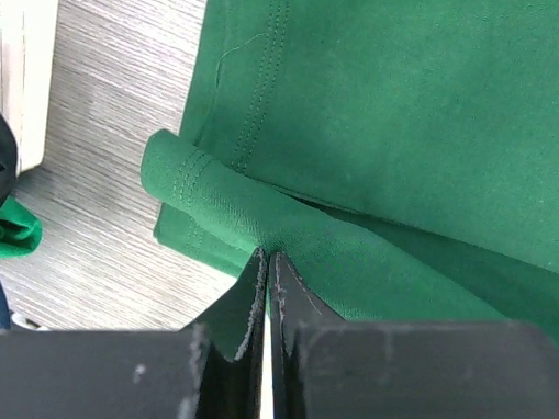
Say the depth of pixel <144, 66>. 7.8 inches or so.
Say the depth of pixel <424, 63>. 6.3 inches or so.
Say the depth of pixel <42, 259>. 11.0 inches or so.
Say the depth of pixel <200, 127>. 7.7 inches or so.
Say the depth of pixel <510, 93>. 6.2 inches or so.
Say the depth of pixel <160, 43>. 7.5 inches or so.
